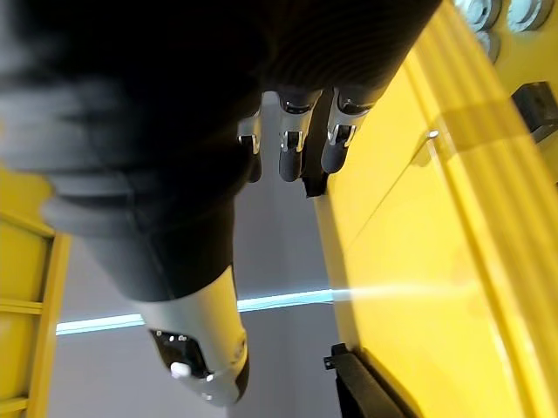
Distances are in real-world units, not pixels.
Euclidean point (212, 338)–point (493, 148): 171 millimetres
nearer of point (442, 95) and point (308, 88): point (308, 88)
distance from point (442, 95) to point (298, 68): 134 millimetres
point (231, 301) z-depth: 86 millimetres
